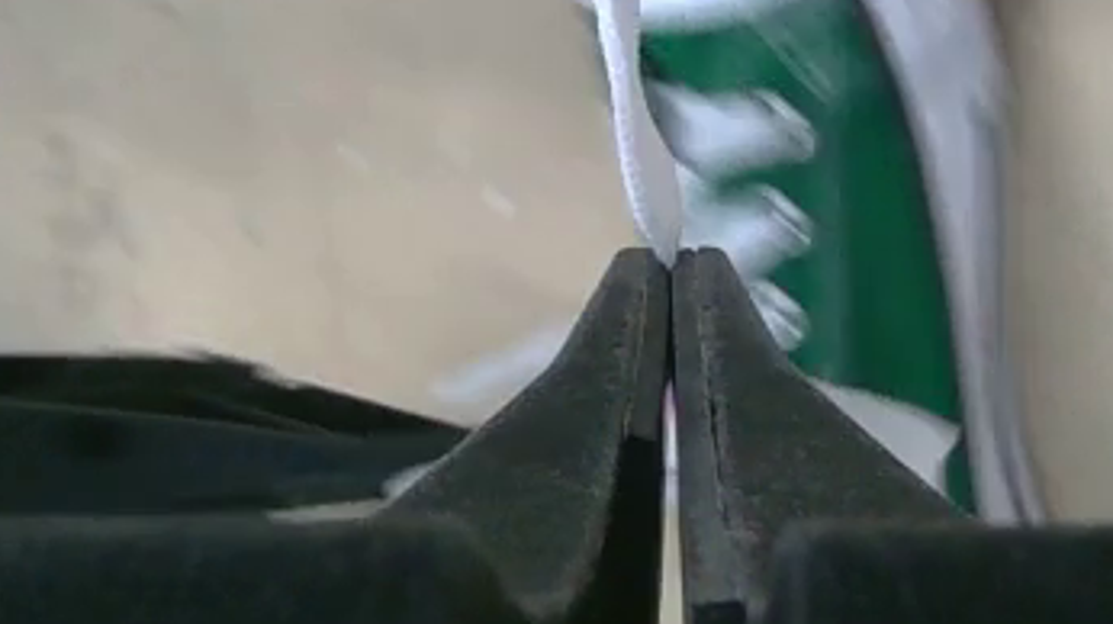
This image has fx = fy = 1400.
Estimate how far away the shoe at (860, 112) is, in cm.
26.5
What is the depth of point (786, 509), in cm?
8.0
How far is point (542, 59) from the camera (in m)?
0.371
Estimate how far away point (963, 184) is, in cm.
25.7
